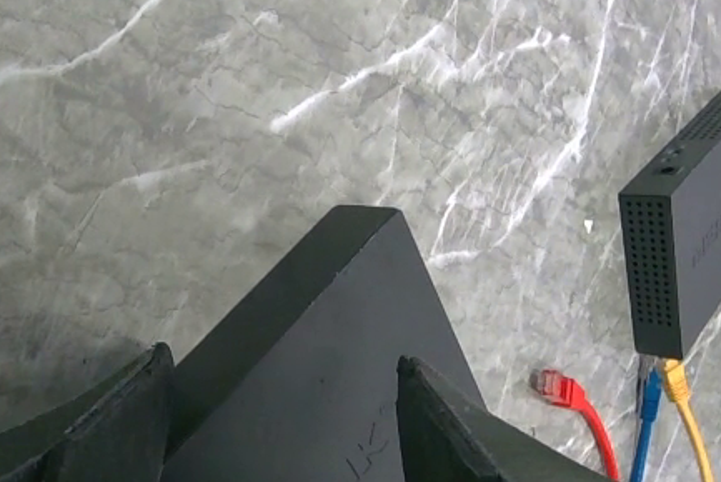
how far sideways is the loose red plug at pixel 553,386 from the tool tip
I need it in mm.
right by 113 millimeters
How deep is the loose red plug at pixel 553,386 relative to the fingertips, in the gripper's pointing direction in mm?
~70 millimeters
